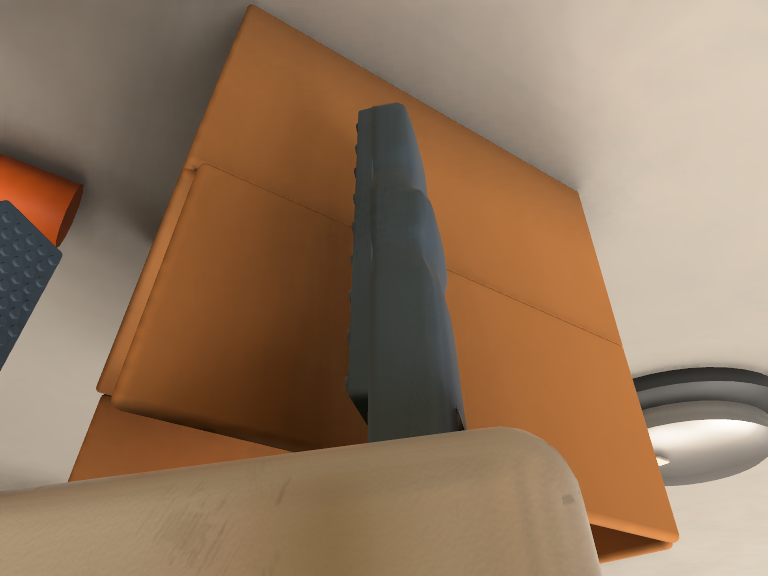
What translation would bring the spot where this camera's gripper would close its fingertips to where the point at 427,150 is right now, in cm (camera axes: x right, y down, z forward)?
(1.9, -1.3, 5.1)

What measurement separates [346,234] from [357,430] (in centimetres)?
5.1

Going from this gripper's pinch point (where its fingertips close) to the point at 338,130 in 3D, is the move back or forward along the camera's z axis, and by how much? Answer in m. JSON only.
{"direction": "forward", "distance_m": 0.029}

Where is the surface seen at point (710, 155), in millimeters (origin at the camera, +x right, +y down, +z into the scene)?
(131, -53, 216)

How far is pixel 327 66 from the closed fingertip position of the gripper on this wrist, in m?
0.061

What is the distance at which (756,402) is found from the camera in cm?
35.0

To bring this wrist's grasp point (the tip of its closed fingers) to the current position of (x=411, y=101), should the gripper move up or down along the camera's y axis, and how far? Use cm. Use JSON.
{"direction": "up", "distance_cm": 3.4}

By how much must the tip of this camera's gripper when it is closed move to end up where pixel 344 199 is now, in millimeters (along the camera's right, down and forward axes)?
(-7, 10, 14)

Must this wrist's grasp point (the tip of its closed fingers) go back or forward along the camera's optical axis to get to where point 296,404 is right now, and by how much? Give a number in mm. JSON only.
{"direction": "back", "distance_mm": 30}

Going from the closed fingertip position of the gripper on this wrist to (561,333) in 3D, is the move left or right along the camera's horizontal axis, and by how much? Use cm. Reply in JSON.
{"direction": "right", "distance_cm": 5.8}

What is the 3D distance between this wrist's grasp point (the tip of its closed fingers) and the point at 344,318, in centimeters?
4.3

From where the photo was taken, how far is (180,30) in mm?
182

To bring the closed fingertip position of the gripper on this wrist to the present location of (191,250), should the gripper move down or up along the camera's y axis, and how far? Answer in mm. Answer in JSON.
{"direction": "down", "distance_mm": 27}

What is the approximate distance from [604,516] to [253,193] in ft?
0.378

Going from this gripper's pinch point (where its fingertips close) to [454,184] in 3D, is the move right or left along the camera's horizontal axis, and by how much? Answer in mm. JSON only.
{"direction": "right", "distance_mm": 28}

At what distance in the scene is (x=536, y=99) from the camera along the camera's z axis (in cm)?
19.9

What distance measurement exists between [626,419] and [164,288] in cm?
13.2

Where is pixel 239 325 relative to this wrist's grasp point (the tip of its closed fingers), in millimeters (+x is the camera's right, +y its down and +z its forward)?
(-24, 42, -27)

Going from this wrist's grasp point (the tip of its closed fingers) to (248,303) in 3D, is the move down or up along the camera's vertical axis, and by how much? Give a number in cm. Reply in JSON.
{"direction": "down", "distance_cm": 3.7}

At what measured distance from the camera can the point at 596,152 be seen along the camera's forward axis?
0.216 meters
